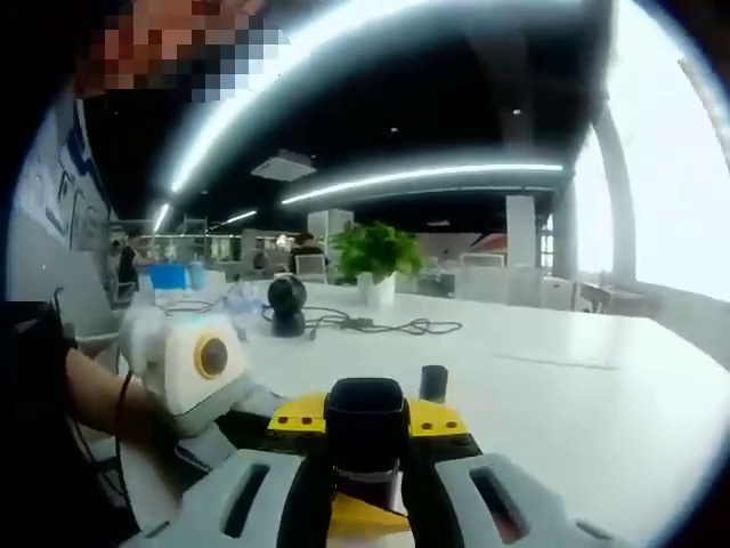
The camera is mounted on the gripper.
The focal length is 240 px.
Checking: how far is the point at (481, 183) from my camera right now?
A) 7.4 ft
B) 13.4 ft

B

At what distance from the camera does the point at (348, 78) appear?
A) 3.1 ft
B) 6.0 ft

B

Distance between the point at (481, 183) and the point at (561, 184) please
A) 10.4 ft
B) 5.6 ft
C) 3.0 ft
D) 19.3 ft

B

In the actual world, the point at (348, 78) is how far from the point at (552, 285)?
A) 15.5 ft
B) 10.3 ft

B

